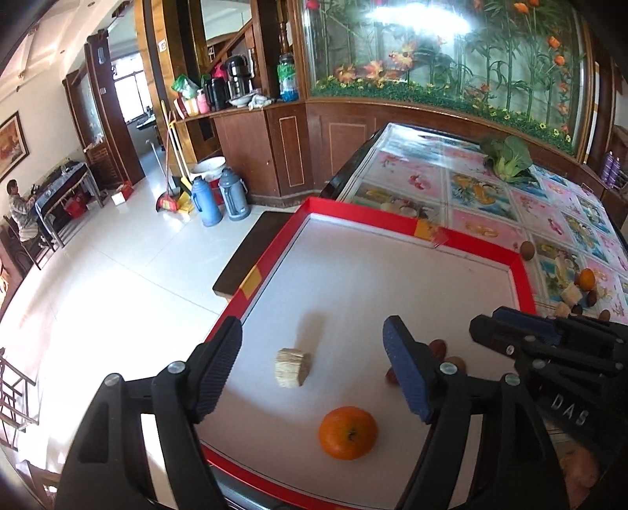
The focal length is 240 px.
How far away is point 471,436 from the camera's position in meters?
0.108

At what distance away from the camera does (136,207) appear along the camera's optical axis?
2043mm

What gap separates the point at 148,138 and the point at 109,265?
2.663 m

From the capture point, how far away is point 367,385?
15.0 cm

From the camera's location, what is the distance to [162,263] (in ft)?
4.534

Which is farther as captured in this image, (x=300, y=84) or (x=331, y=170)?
(x=331, y=170)

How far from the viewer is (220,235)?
1514 millimetres

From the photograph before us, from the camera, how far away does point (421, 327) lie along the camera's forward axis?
0.585ft

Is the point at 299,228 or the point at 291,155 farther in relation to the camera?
the point at 291,155

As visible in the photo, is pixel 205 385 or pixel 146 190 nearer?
pixel 205 385

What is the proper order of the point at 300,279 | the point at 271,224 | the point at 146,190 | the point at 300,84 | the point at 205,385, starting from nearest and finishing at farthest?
the point at 205,385
the point at 300,279
the point at 271,224
the point at 300,84
the point at 146,190

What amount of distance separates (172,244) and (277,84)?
1.283 metres

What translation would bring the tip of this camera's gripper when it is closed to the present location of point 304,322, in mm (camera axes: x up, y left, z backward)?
(-16, 5, -58)

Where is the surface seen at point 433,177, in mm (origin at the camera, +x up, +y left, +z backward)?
(145, -216, -372)

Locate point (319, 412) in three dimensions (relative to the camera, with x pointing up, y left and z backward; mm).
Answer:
(-103, -5, -138)

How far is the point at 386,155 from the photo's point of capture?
42.1 centimetres

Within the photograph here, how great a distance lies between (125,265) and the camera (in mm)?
1416

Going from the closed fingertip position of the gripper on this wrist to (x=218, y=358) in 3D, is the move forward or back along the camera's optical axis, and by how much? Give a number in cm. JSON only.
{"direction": "back", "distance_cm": 4.9}

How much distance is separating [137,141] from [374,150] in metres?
3.957

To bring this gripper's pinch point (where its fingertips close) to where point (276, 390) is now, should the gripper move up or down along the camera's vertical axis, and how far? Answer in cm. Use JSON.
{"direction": "down", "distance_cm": 5.7}

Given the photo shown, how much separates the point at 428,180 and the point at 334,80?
1154mm

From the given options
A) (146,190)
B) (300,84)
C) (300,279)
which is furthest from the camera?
(146,190)

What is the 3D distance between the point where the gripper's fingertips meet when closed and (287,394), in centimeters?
6.4

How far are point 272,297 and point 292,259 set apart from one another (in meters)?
0.047

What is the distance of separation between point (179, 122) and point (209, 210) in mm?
752

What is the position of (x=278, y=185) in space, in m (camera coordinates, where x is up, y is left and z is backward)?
(0.478, 0.217, -1.520)

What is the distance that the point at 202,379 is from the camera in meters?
0.067
